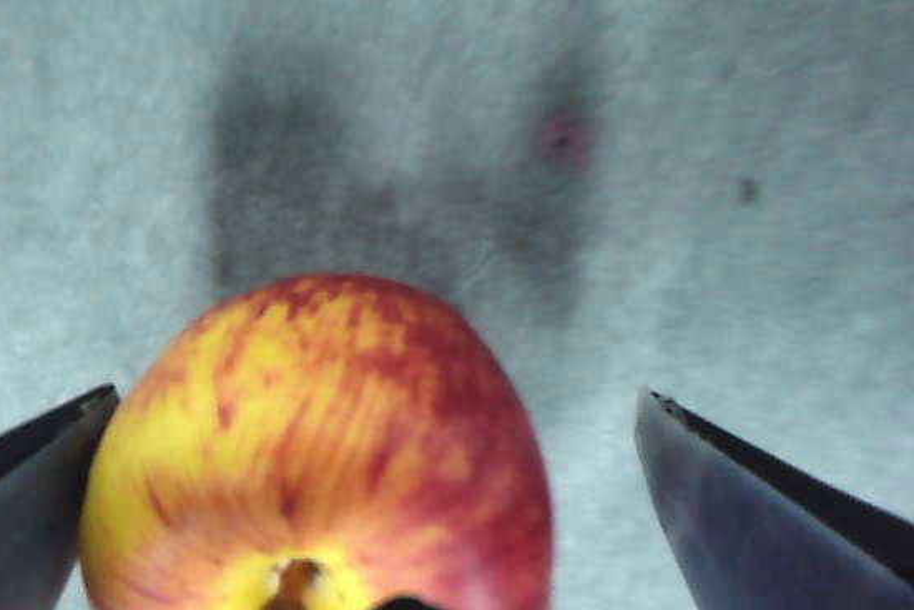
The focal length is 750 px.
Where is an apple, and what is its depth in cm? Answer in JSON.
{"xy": [324, 456], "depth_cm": 9.2}
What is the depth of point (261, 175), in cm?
15.1
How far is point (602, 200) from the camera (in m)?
0.15
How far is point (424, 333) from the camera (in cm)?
10.9
